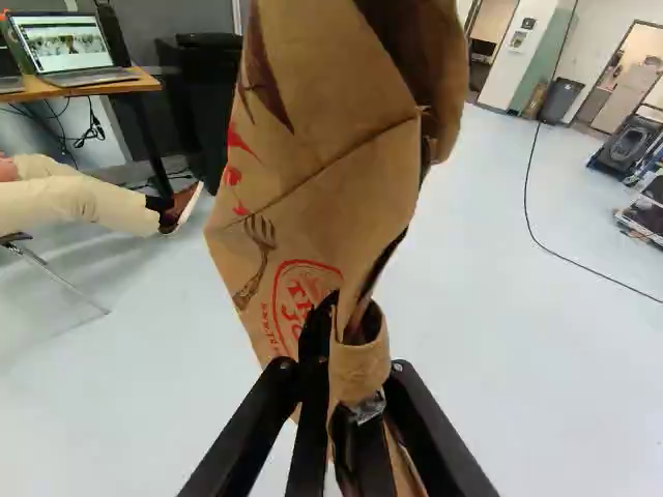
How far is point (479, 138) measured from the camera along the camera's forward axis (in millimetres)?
3875

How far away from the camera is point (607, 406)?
101.4cm

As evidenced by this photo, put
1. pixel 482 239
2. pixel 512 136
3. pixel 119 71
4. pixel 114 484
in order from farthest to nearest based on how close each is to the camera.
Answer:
pixel 512 136, pixel 482 239, pixel 119 71, pixel 114 484

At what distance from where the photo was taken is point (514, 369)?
3.576 ft

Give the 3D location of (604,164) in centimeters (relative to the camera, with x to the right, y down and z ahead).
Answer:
(405.3, -144.4, 368.4)

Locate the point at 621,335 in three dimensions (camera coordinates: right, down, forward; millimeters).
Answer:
(1555, 435, 1320)

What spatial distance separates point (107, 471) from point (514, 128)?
6.666 metres

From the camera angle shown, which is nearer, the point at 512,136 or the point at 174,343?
the point at 174,343

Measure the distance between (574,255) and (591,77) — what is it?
20.687 feet

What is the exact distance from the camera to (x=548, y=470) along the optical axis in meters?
0.822

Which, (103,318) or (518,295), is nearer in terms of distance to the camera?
(103,318)

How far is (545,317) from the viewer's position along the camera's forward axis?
1338mm

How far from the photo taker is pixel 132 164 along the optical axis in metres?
1.533

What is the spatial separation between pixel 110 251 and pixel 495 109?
737.5 centimetres

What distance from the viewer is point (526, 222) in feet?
6.907

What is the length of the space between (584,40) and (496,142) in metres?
3.916

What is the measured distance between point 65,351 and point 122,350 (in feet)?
0.629

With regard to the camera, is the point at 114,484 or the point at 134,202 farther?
the point at 134,202

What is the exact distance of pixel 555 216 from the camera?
2.267 m

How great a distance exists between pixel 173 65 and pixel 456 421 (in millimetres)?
1883

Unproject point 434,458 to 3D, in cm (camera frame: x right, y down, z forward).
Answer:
(3.4, 7.3, 8.9)

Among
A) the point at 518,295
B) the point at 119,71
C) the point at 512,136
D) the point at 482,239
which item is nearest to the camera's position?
the point at 119,71

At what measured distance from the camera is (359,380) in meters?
0.111
